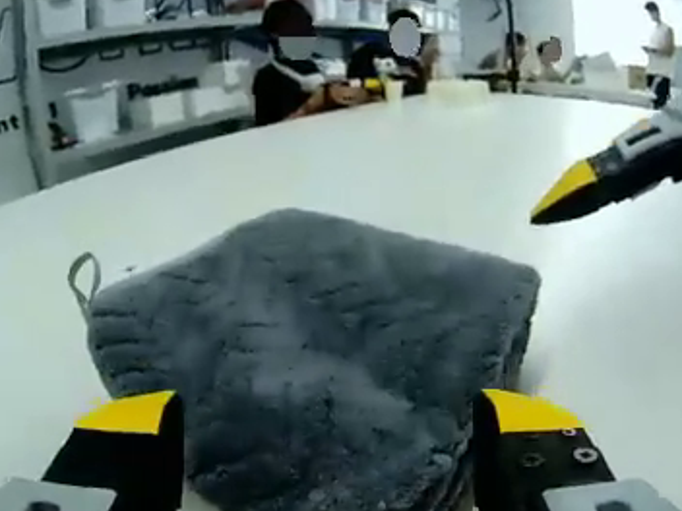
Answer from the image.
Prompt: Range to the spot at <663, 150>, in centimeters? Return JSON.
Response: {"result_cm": 18.1}

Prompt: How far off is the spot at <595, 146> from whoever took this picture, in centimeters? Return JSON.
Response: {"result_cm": 71.9}

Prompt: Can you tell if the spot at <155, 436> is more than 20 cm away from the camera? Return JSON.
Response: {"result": false}

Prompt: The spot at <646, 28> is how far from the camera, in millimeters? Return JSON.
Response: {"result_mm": 3893}

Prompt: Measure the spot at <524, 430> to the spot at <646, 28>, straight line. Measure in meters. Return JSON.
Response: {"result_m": 6.510}

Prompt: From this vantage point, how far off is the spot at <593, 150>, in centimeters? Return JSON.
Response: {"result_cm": 69.8}

